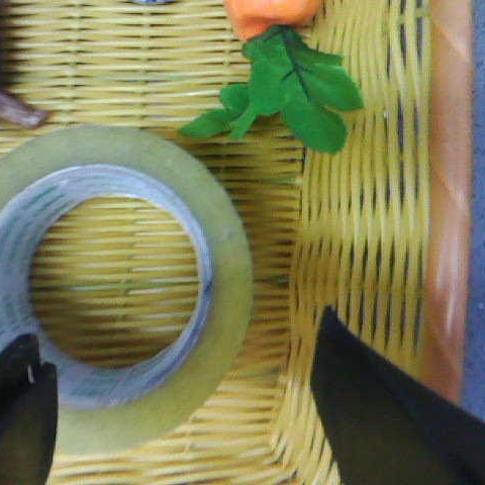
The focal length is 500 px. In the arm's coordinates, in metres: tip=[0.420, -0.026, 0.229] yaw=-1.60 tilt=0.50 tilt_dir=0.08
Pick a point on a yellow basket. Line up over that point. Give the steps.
Yellow basket: pixel (446, 201)
Going straight down, the gripper lands at: (191, 344)
Offset right in the image ≈ 0.084 m
Offset up in the image ≈ 0.045 m
Image right, in the arm's axes = (cos(yaw), sin(yaw)) = (cos(-1.60), sin(-1.60)) = (-0.029, -1.000)
Image up, in the arm's axes = (-sin(yaw), cos(yaw)) = (1.000, -0.029)
Move = offset right × image right + offset up × image up = 0.084 × (-0.029, -1.000) + 0.045 × (1.000, -0.029) = (0.043, -0.085) m
New position = tip + move = (0.420, -0.026) + (0.043, -0.085) = (0.463, -0.111) m
Distance to move = √(0.043² + (-0.085)²) = 0.095 m
Lined up before the move (within 0.02 m)? 0.095 ≥ 0.02, so no
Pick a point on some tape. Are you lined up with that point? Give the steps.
Tape: pixel (230, 272)
Going straight down, the gripper lands at: (191, 344)
Offset right in the image ≈ 0.014 m
Offset up in the image ≈ 0.024 m
Image right, in the arm's axes = (cos(yaw), sin(yaw)) = (cos(-1.60), sin(-1.60)) = (-0.029, -1.000)
Image up, in the arm's axes = (-sin(yaw), cos(yaw)) = (1.000, -0.029)
Move = offset right × image right + offset up × image up = 0.014 × (-0.029, -1.000) + 0.024 × (1.000, -0.029) = (0.024, -0.015) m
New position = tip + move = (0.420, -0.026) + (0.024, -0.015) = (0.444, -0.041) m
Distance to move = √(0.024² + (-0.015)²) = 0.028 m
Lined up (within 0.02 m)? 0.028 ≥ 0.02, so no
